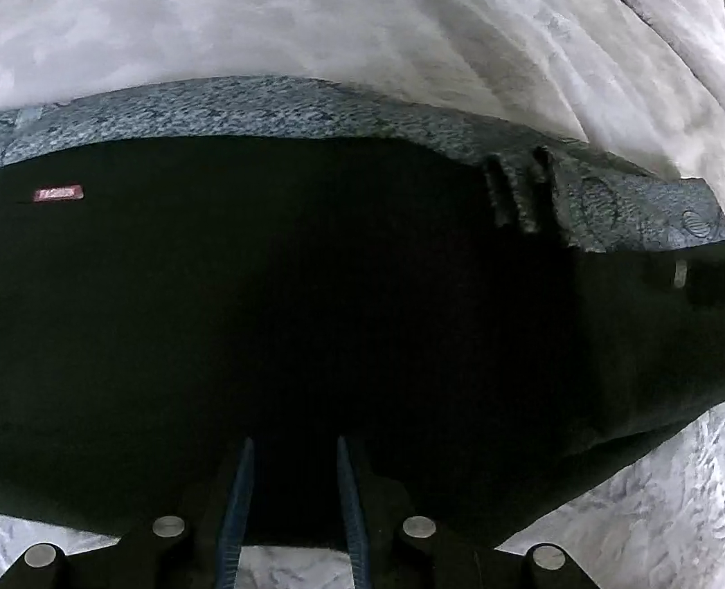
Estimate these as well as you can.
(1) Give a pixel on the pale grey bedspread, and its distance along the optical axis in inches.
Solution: (224, 16), 8 inches
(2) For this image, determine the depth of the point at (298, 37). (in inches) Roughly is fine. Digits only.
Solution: 8
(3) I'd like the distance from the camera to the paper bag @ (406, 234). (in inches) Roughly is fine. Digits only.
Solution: no paper bag in this image
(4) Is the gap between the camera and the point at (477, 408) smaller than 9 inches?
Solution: yes
